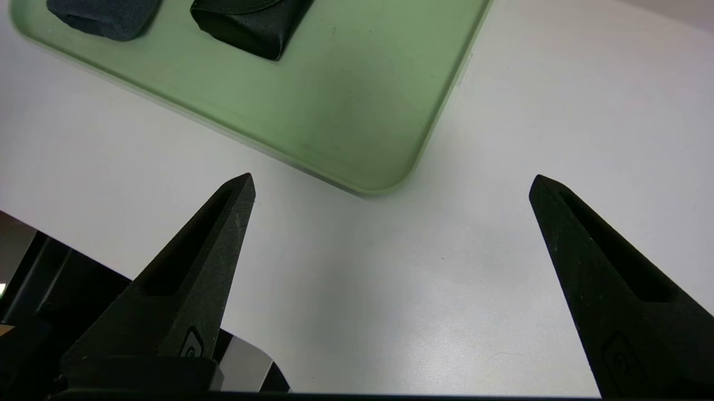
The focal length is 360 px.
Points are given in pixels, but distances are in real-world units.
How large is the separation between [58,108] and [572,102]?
1.406 feet

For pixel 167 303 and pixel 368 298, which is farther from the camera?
pixel 368 298

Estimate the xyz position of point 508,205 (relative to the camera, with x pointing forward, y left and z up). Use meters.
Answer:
(0.275, -0.113, -0.002)

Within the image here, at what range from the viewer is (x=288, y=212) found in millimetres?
288

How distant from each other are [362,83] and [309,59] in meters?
0.048

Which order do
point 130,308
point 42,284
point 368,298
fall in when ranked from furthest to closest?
point 42,284 > point 368,298 > point 130,308

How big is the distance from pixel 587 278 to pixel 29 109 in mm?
424

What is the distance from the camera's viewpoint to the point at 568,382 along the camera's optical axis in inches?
10.20

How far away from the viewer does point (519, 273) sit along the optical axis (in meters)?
0.270

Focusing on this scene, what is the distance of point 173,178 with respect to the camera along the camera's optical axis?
0.298 m

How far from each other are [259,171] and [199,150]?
0.180 feet

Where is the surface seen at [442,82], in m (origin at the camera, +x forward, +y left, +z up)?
(0.287, -0.065, 0.096)

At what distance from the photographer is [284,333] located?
0.913ft

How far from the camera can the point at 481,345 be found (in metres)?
0.266

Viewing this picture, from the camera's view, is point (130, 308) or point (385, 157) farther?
point (385, 157)

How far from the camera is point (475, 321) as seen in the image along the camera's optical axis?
0.880 feet

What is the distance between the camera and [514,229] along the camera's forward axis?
0.273 m

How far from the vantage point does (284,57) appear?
29.9 cm

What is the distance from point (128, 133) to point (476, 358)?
0.334m

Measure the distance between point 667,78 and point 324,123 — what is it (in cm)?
26.7

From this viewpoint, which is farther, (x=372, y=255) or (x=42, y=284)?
(x=42, y=284)

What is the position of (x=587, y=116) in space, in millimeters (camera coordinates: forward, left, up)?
(278, -176, 67)

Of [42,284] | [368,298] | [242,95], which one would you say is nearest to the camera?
[368,298]
